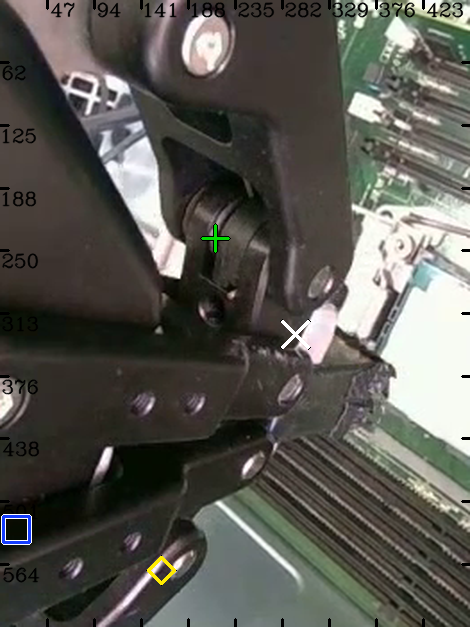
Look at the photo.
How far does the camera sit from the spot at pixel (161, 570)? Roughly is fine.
The camera is 0.11 m from the spot at pixel (161, 570).
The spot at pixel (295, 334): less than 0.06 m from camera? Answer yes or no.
no
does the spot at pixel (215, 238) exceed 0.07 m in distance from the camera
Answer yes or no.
yes
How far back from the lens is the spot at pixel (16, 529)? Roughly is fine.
It's roughly 0.08 m from the lens.
